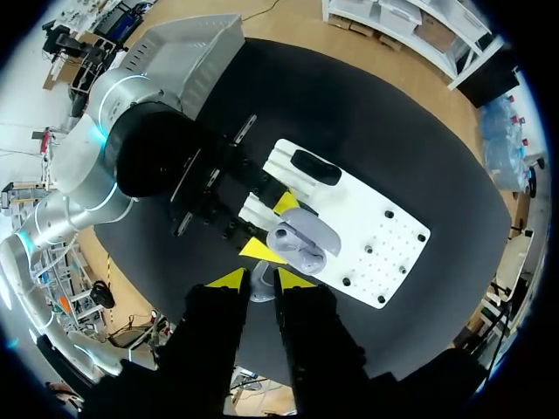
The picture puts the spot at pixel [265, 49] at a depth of 10.3 inches.
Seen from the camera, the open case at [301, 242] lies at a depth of 5.1 inches.
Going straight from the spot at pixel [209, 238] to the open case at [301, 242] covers 8.6 inches.
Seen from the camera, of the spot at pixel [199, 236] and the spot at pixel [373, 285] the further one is the spot at pixel [199, 236].
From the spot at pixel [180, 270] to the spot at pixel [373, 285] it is 14.1 inches.
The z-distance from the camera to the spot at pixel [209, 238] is 12.0 inches.
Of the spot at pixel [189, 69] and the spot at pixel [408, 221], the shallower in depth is the spot at pixel [408, 221].
